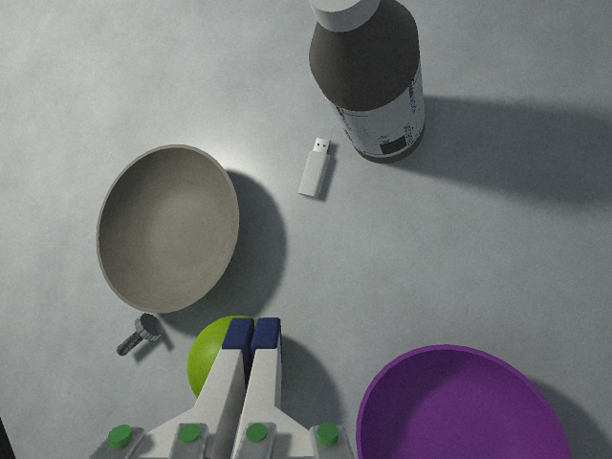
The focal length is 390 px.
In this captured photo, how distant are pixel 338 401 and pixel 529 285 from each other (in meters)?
0.15

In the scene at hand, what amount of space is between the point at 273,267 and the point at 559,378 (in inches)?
8.19

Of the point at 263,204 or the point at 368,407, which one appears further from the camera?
the point at 263,204

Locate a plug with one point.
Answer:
(316, 169)

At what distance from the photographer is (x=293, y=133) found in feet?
1.07

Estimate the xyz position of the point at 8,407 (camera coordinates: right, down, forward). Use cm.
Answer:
(-29.3, 17.6, 38.1)

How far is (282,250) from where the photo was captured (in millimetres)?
314

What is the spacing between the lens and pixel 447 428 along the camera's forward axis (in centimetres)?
25.3

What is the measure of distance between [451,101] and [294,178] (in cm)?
13.4

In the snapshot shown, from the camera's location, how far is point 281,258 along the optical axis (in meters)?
0.31

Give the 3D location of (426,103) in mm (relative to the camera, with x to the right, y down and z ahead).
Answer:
(92, -96, 295)

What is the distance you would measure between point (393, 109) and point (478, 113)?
10.2cm

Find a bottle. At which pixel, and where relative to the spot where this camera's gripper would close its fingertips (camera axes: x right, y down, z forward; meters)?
(370, 74), offset (0.048, -0.113, 0.055)

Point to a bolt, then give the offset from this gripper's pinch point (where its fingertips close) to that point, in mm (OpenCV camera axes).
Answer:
(144, 330), offset (-116, 45, 186)

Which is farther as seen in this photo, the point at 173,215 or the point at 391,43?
the point at 173,215

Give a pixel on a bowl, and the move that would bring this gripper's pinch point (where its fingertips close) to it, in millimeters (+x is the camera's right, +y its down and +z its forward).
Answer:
(456,409), offset (115, 79, 121)

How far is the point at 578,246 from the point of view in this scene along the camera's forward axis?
24.9 cm

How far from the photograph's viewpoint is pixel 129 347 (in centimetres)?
32.9

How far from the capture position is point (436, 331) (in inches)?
10.53

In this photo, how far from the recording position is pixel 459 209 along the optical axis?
27.5 cm

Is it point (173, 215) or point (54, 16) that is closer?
point (173, 215)
